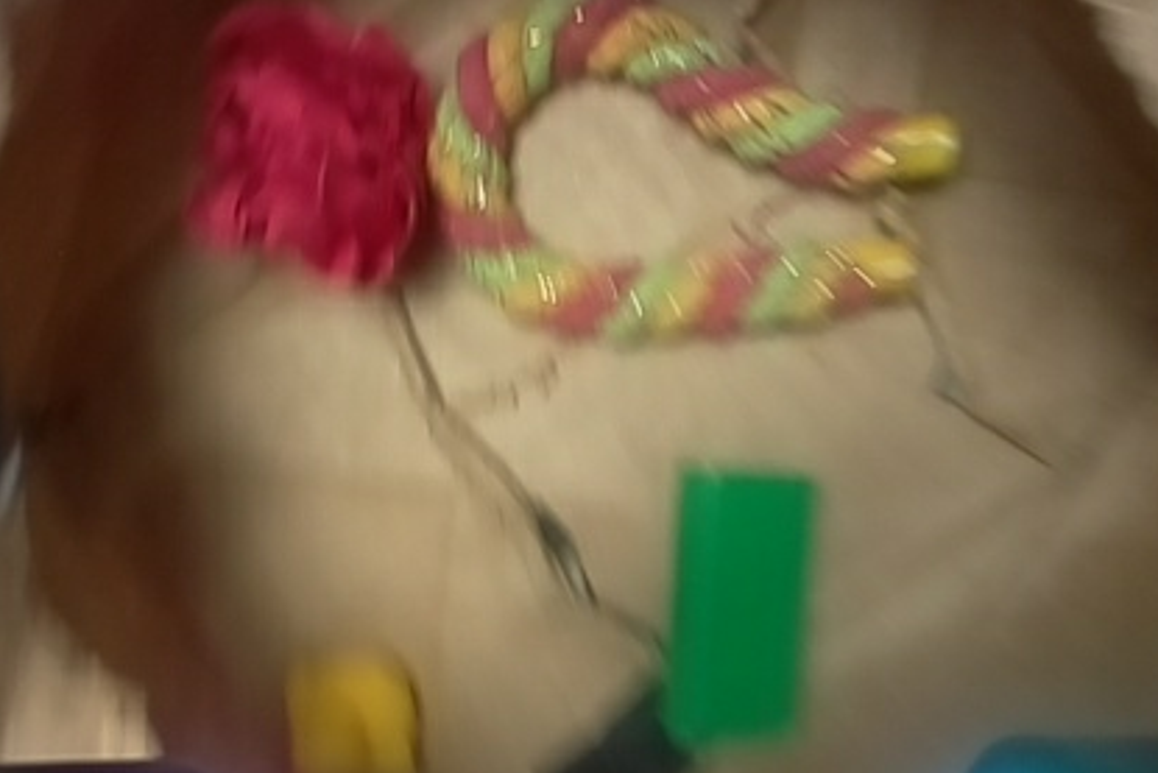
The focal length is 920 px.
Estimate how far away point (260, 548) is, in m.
0.22
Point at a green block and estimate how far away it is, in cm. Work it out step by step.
Location: (740, 604)
Opposite edges: (670, 607), (803, 617)
Apparent size = √((803 - 670)² + (617 - 607)²) = 133 px
Actual size ≈ 3.1 cm
Distance = focal length × actual size / apparent size = 920 × 3.1 / 133 = 21.4 cm
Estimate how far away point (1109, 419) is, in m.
0.20
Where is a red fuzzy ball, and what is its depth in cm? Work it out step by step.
Location: (308, 138)
Opposite edges: (204, 128), (426, 157)
Apparent size = √((426 - 204)² + (157 - 128)²) = 224 px
Actual size ≈ 4.4 cm
Distance = focal length × actual size / apparent size = 920 × 4.4 / 224 = 18.1 cm
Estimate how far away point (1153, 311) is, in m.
0.20
